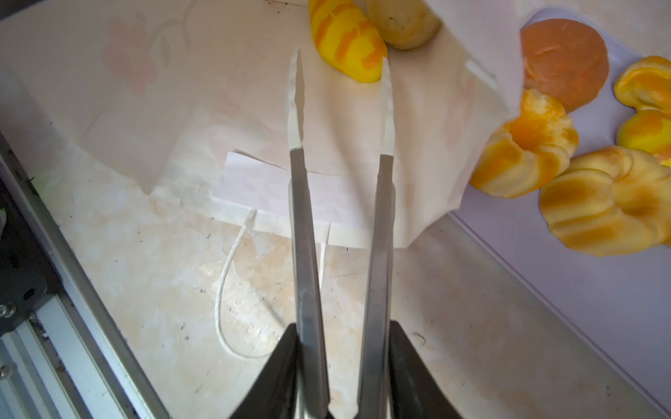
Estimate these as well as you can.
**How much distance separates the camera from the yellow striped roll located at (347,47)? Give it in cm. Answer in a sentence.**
Relative to the camera, the yellow striped roll located at (347,47) sits at a depth of 24 cm.

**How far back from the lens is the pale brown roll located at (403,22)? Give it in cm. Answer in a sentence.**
The z-distance from the camera to the pale brown roll located at (403,22) is 24 cm.

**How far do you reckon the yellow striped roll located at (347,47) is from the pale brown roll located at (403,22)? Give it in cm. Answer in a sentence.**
The segment joining the yellow striped roll located at (347,47) and the pale brown roll located at (403,22) has a length of 6 cm.

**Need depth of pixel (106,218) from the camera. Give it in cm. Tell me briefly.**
The range from the camera to pixel (106,218) is 24 cm.

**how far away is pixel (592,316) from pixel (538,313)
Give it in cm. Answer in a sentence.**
The direct distance between pixel (538,313) and pixel (592,316) works out to 5 cm.

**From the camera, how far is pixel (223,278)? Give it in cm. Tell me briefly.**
Looking through the camera, pixel (223,278) is about 22 cm away.

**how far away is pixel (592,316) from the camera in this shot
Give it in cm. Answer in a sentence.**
Relative to the camera, pixel (592,316) sits at a depth of 21 cm.

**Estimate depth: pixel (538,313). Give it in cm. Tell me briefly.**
Pixel (538,313) is at a depth of 21 cm.

